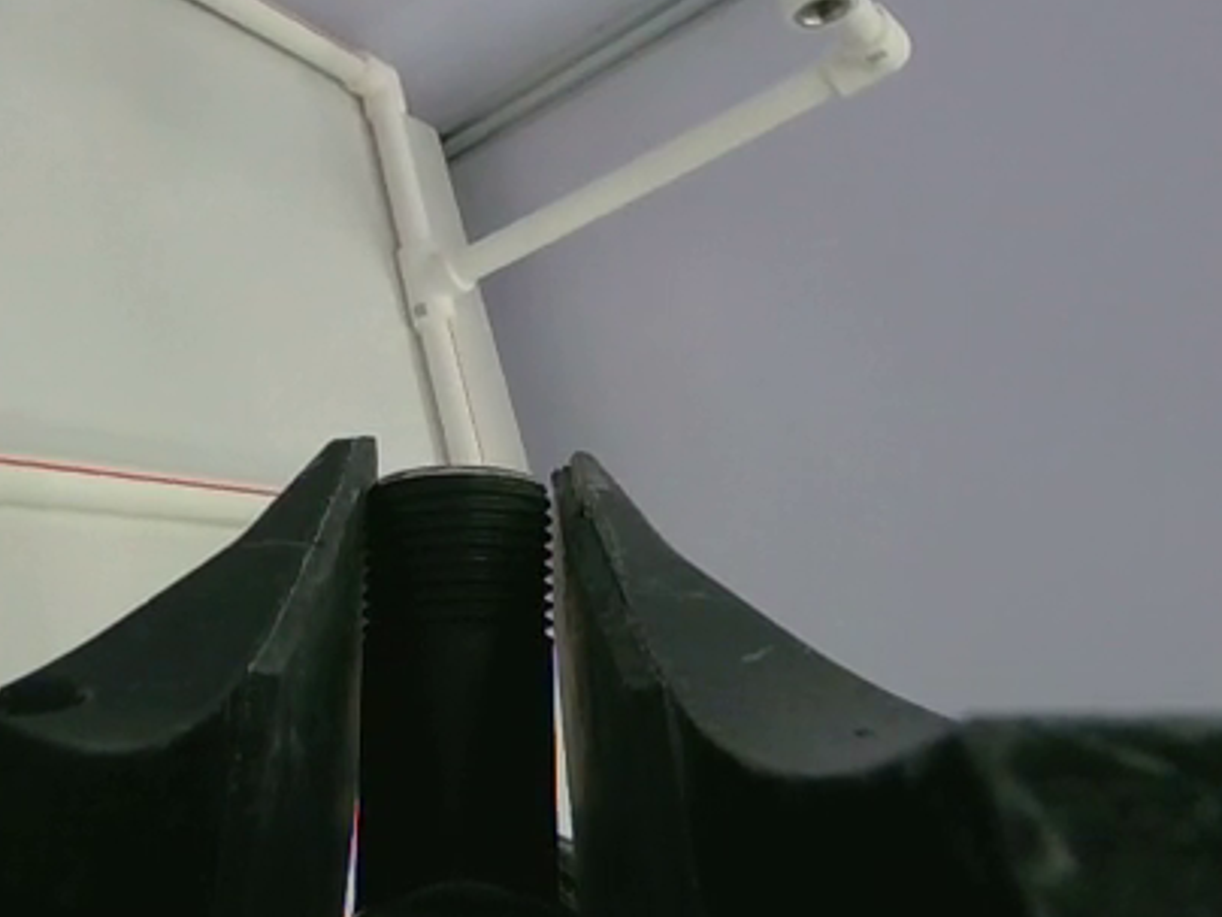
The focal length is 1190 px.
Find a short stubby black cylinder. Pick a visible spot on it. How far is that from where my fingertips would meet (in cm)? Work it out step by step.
Where the fingertips would meet: at (461, 481), depth ≈ 14.9 cm
Short stubby black cylinder: at (455, 742), depth ≈ 11.3 cm
Forward = object depth - fingertip depth = 11.3 - 14.9 = -3.6 cm
Right of the fingertips ≈ -0.1 cm
Down from the fingertips ≈ 2.1 cm
Straight-line distance = sqrt(forward^2 + right^2 + down^2) = sqrt((-3.6)^2 + (-0.1)^2 + 2.1^2) = 4.2 cm
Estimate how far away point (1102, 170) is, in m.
0.806
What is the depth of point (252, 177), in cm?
80.8
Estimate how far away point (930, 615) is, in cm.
81.1
